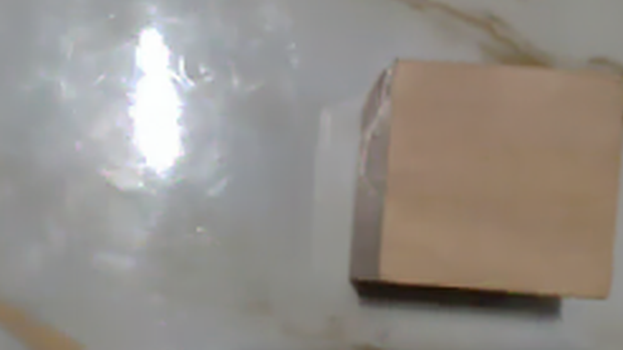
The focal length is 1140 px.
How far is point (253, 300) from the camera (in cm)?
29.4
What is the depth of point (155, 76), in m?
0.296
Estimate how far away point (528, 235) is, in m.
0.247
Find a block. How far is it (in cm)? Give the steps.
Pixel: (490, 139)
Edges: (480, 290), (495, 67)
Apparent size = √((495 - 480)² + (290 - 67)²) = 224 px
Real size ≈ 4.8 cm
Depth = focal length · real size / apparent size = 1140 · 4.8 / 224 = 24.4 cm
